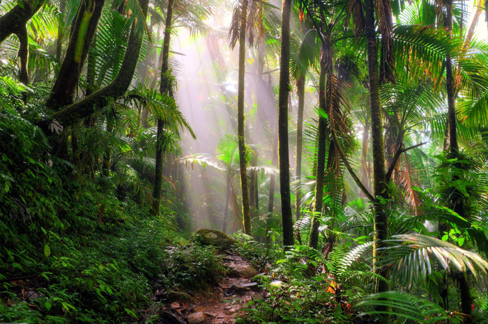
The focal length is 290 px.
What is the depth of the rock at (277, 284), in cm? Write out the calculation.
Endpoints: (270, 282), (283, 284)
Real size ≈ 17.3 cm
Size in the image = √((283 - 270)² + (284 - 282)²) = 13 px
Distance from the camera = focal length × real size / size in the image = 290 × 17.3 / 13 = 385.9 cm
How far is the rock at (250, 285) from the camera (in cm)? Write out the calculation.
Endpoints: (241, 286), (258, 284)
Real size ≈ 26.6 cm
Size in the image = √((258 - 241)² + (286 - 284)²) = 17 px
Distance from the camera = focal length × real size / size in the image = 290 × 26.6 / 17 = 453.8 cm
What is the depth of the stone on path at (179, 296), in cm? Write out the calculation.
Endpoints: (166, 295), (191, 295)
Real size ≈ 34.2 cm
Size in the image = 191 - 166 = 25 px
Distance from the camera = focal length × real size / size in the image = 290 × 34.2 / 25 = 396.7 cm
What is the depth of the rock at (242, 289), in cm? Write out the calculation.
Endpoints: (231, 288), (250, 288)
Real size ≈ 31.1 cm
Size in the image = 250 - 231 = 19 px
Distance from the camera = focal length × real size / size in the image = 290 × 31.1 / 19 = 474.7 cm
